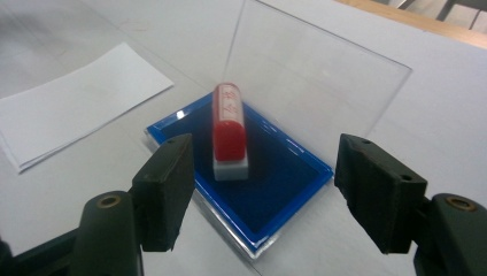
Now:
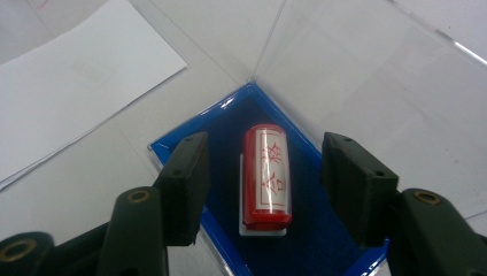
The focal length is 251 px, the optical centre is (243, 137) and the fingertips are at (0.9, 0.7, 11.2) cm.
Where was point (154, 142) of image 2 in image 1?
[149, 126]
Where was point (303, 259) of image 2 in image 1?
[264, 191]
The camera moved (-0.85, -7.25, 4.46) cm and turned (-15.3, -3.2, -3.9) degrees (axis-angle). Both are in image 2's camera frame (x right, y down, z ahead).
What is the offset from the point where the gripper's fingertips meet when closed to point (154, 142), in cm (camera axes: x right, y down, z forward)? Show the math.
Same point in image 1: (149, 126)
Lens distortion: small
With the camera's turn undone = (149, 126) rotated by (15.3, 3.2, 3.9) degrees = (164, 51)
Parallax in y = 51 - 142 = -91 px
Pixels from centre = 51 - 137 = -86 px
Depth = (focal length * move down - pixels from centre * move ahead) / parallax = (251 * (-7.25) - (-86) * 4.46) / (-91) = (-1819.75 - (-383.56)) / (-91) = -1436.19 / (-91) = 15.8 cm
Right of the camera = (x - centre x) * depth / focal length = (154 - 243) * 15.8 / 251 = -5.6 cm
Down from the camera = (y - centre y) * depth / focal length = (142 - 137) * 15.8 / 251 = 0.3 cm
From the fingertips = (right, down, depth) - fingertips = (-5.6, 0.3, 15.8) - (0.9, 0.7, 11.2) = (-6.5, -0.4, 4.6) cm
Would closing now pinch that exact spot? no
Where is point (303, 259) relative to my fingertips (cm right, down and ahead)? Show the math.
Same point in image 1: (264, 191)
Lens distortion: small
With the camera's turn undone = (264, 191) rotated by (15.3, 3.2, 3.9) degrees = (276, 125)
Parallax in y = 125 - 259 = -134 px
Pixels from centre = 125 - 137 = -12 px
Depth = (focal length * move down - pixels from centre * move ahead) / parallax = (251 * (-7.25) - (-12) * 4.46) / (-134) = (-1819.75 - (-53.52)) / (-134) = -1766.23 / (-134) = 13.2 cm
Right of the camera = (x - centre x) * depth / focal length = (303 - 243) * 13.2 / 251 = 3.2 cm
Down from the camera = (y - centre y) * depth / focal length = (259 - 137) * 13.2 / 251 = 6.4 cm
From the fingertips = (right, down, depth) - fingertips = (3.2, 6.4, 13.2) - (0.9, 0.7, 11.2) = (2.3, 5.7, 2.0) cm
Would closing now pinch that exact spot? no
